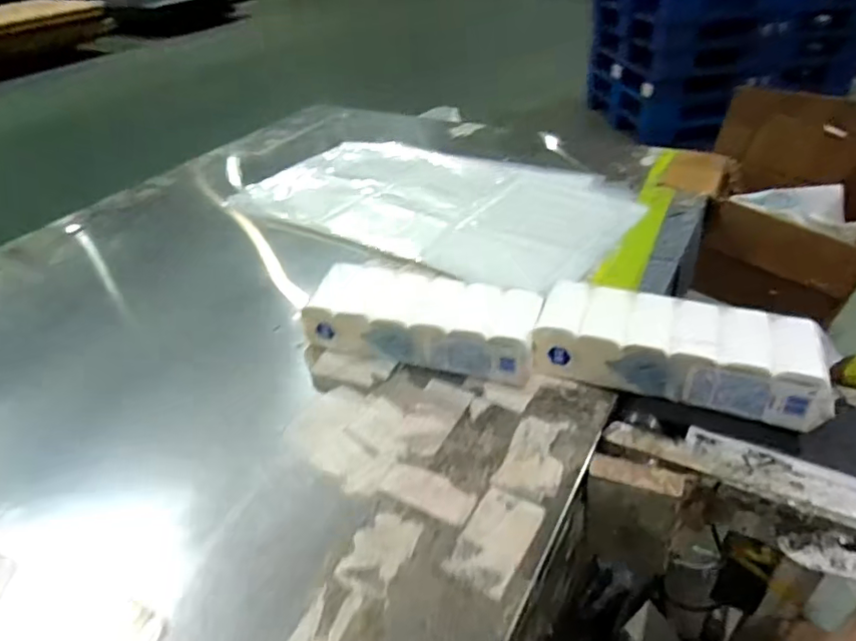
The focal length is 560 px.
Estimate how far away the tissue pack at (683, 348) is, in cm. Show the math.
Opposite edges: (535, 327), (836, 397)
True size ≈ 45.7 cm
Size in pixels = √((836 - 535)² + (397 - 327)²) = 309 px
Distance from the camera = focal length × true size / size in pixels = 560 × 45.7 / 309 = 82.8 cm
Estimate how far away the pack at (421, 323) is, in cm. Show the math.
Opposite edges: (302, 308), (532, 347)
True size ≈ 38.5 cm
Size in pixels = √((532 - 302)² + (347 - 308)²) = 233 px
Distance from the camera = focal length × true size / size in pixels = 560 × 38.5 / 233 = 92.5 cm
